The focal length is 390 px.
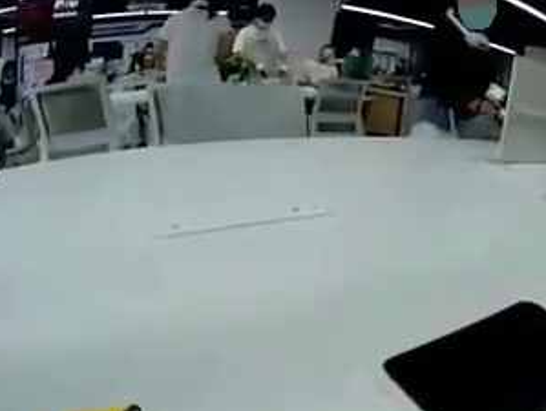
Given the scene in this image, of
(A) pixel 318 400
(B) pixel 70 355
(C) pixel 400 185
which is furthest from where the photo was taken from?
(C) pixel 400 185

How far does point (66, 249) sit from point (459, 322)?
568 mm

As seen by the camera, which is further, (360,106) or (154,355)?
(360,106)

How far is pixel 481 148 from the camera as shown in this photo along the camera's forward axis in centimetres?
135.4

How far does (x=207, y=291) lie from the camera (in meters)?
0.437

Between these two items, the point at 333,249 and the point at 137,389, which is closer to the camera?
the point at 137,389

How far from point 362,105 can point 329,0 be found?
220.5 cm

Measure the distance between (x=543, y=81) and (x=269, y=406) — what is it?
1.329 m

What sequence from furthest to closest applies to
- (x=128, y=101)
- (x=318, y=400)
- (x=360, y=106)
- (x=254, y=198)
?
1. (x=360, y=106)
2. (x=128, y=101)
3. (x=254, y=198)
4. (x=318, y=400)

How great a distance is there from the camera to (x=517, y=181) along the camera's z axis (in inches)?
36.85

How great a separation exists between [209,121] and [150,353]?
108.1cm

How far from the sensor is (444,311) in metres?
0.384

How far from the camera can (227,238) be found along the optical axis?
0.573m

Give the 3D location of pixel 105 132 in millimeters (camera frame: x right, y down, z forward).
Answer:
(-893, -399, 1880)

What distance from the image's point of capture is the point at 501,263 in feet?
1.580

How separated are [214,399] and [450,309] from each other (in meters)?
0.272

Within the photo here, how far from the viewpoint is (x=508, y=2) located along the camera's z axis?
393.1 cm

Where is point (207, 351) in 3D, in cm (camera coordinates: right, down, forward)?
(-6.6, 13.3, 34.1)

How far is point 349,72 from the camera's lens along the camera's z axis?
3.671 meters

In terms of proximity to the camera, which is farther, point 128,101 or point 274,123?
point 128,101

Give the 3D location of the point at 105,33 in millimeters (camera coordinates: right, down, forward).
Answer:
(-2430, -2405, 4657)

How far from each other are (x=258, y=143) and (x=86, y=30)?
1.927 m

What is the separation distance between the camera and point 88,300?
1.388ft
